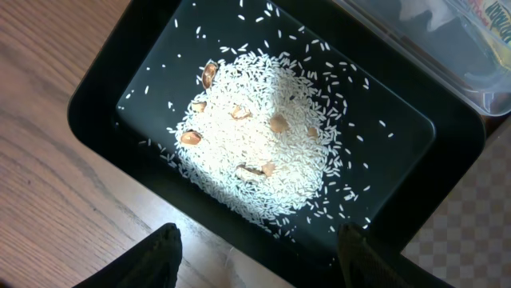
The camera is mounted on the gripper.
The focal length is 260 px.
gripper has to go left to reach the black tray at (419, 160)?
no
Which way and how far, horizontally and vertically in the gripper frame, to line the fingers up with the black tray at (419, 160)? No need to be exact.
Move the gripper 15 cm to the right and 4 cm down.
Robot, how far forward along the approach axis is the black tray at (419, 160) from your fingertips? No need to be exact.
About 13 cm, forward only.
